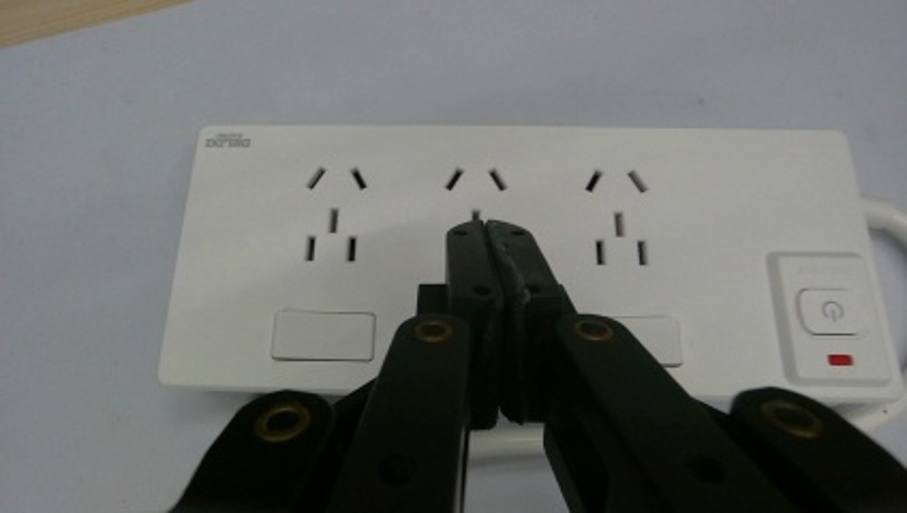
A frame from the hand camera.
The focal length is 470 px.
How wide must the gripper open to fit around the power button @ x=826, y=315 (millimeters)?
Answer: 17 millimeters
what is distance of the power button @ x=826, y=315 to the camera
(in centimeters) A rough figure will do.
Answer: 13 centimeters
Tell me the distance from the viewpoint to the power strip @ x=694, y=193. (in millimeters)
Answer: 144 millimeters
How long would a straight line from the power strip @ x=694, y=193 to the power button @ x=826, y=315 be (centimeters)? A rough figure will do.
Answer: 5 centimeters
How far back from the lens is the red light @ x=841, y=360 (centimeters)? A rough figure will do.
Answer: 13 centimeters
